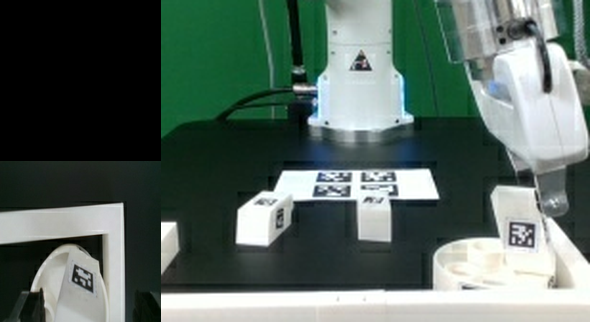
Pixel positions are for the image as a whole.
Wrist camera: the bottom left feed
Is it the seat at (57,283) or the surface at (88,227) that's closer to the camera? surface at (88,227)
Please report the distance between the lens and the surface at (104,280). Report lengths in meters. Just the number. 0.164
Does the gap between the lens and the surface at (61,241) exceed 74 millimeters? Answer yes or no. Yes
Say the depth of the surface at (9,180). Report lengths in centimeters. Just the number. 15.6
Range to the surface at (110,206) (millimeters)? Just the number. 140
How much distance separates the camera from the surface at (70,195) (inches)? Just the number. 6.5
